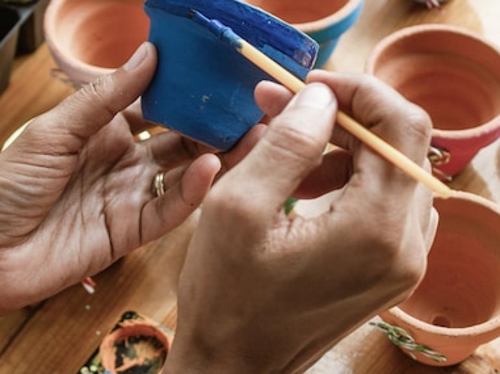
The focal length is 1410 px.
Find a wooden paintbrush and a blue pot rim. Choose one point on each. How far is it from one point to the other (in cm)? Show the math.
Wooden paintbrush: pixel (340, 114), depth ≈ 57.5 cm
Blue pot rim: pixel (236, 20), depth ≈ 60.5 cm
Offset in the image plane ≈ 5.9 cm
Depth offset = 60.5 − 57.5 = 3.0 cm
Distance = √(offset in the image plane² + depth offset²) = √(5.9² + 3.0²) = 6.6 cm
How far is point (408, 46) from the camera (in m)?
0.782
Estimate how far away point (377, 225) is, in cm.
55.0
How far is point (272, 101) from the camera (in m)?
0.609
